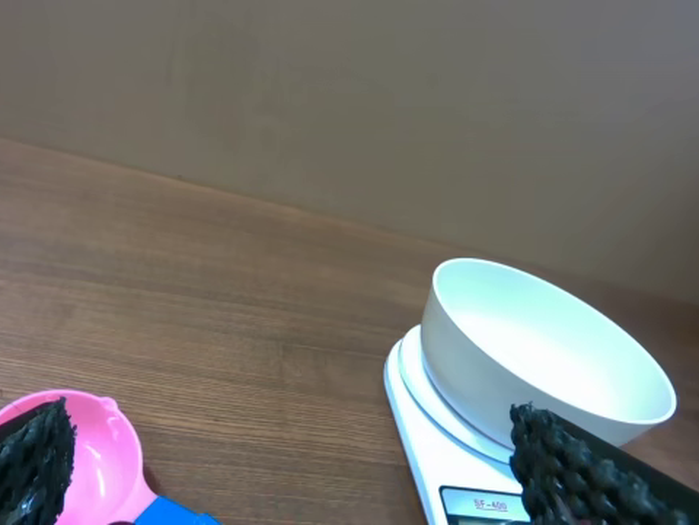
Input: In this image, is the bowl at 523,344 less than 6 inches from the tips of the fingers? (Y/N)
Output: N
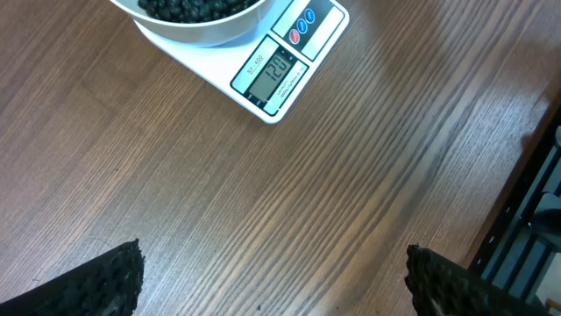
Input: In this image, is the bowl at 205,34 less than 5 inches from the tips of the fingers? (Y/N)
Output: N
